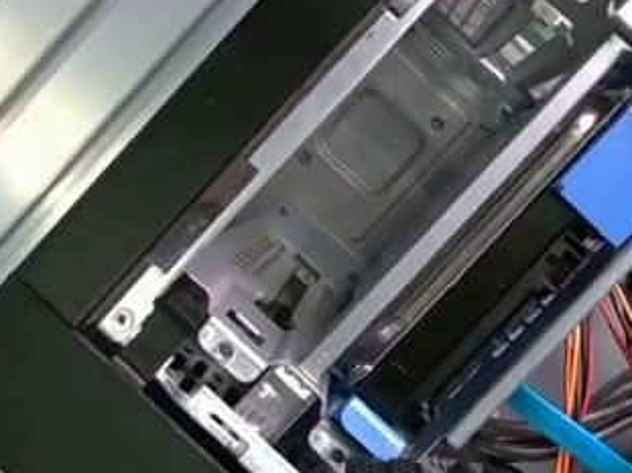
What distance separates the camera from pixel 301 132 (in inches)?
6.87

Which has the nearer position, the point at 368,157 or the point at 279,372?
the point at 279,372

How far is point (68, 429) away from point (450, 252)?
0.096 m

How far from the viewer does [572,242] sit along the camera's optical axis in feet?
0.612

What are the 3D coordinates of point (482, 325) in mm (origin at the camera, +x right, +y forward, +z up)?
(39, 190, -21)

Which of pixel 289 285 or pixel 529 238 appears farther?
pixel 289 285

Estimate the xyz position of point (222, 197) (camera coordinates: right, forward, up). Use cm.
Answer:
(-2.1, 17.8, 0.9)

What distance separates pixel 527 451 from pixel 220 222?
153 mm

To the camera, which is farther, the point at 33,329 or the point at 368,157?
the point at 368,157

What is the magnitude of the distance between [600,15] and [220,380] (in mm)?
125

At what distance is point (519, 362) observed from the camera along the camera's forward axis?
0.196m

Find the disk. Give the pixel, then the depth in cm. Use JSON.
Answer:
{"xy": [519, 293], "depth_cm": 18.9}

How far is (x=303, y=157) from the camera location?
340 mm

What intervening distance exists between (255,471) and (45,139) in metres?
0.220

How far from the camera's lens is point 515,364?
197 millimetres

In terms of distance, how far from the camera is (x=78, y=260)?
0.174m

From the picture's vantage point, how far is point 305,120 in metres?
0.174

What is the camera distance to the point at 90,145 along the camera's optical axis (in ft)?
1.149
